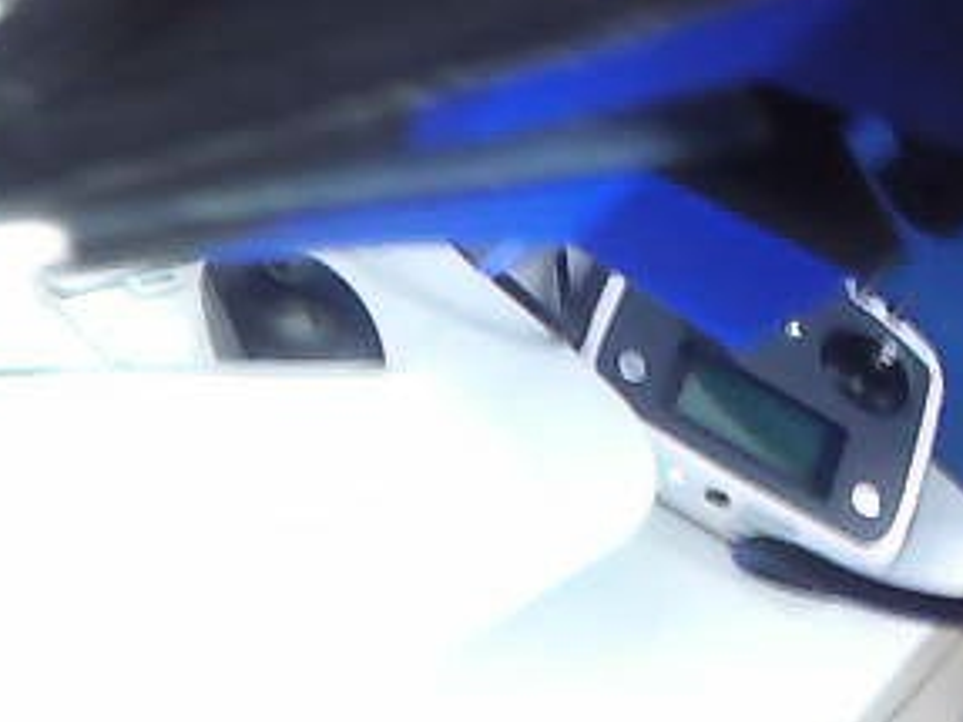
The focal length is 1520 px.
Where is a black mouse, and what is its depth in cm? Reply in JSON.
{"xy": [293, 310], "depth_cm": 56.7}
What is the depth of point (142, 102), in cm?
9.1
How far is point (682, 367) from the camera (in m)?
0.666
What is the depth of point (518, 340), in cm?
64.2
